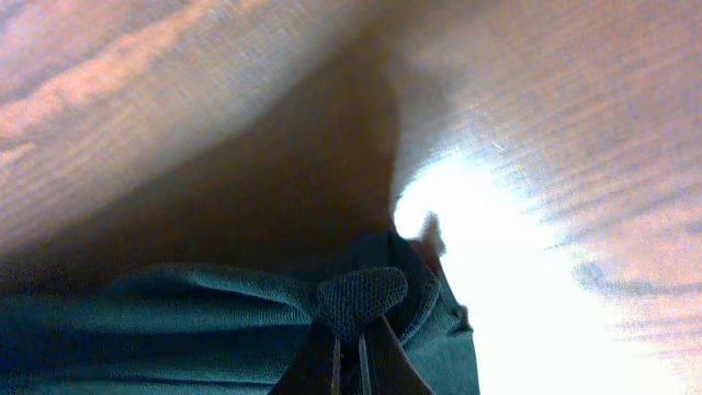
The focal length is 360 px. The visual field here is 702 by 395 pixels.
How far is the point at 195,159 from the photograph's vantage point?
18.2 centimetres

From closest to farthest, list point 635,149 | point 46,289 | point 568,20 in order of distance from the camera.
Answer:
point 568,20 → point 635,149 → point 46,289

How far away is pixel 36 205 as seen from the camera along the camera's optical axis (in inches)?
8.29

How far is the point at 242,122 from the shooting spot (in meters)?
0.17

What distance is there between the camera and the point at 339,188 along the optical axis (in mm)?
180

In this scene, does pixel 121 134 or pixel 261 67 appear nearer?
pixel 261 67

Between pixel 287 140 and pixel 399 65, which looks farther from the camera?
pixel 287 140

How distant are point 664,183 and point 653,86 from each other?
4.7 cm

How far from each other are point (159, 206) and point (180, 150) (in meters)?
0.04

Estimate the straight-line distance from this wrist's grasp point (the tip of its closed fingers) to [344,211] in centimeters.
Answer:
9.5

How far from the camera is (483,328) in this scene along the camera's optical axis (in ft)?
0.71

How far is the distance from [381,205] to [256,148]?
0.07 metres

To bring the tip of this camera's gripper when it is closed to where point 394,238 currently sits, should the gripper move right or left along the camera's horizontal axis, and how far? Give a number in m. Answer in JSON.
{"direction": "right", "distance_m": 0.025}

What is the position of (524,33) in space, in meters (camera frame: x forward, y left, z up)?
(0.137, -0.069, 0.063)

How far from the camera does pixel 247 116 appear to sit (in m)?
0.17

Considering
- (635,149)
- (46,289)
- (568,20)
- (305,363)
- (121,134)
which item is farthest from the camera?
(46,289)

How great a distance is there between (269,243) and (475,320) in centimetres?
13.1

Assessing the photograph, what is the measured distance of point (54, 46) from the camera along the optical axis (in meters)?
0.16

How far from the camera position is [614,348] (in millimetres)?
211

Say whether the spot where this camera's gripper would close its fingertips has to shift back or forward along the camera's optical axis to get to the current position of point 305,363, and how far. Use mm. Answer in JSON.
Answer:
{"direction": "back", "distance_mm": 33}

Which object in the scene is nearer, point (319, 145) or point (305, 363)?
point (305, 363)

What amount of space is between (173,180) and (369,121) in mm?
110

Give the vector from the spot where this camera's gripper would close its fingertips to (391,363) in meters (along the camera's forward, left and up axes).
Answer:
(-0.034, -0.008, 0.006)

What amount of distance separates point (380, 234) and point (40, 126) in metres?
0.19

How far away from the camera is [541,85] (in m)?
0.14

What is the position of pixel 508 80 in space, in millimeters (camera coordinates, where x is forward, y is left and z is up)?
(146, -66, 47)

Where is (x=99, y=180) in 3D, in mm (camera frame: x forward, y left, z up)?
(196, 138, 9)
